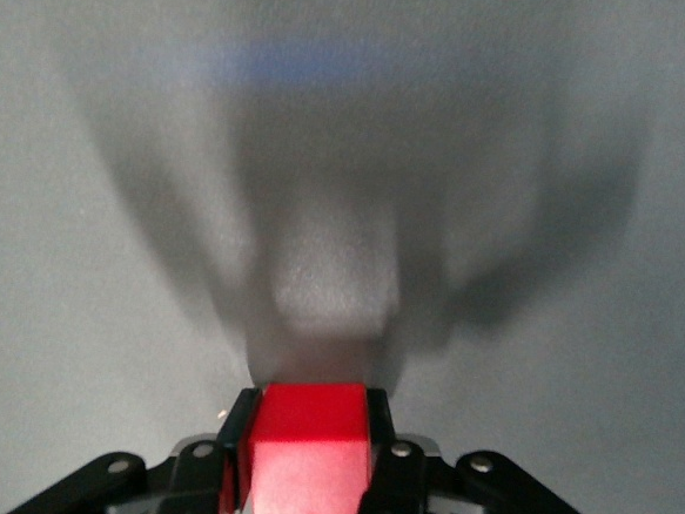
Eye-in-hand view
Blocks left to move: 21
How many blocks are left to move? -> There are 21 blocks left to move.
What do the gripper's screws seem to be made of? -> Metal
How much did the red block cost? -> I can't tell the red block's price from the photo.
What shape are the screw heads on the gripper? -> Round
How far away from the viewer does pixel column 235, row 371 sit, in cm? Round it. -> about 15 centimetres
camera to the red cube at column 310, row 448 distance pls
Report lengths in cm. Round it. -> about 12 centimetres
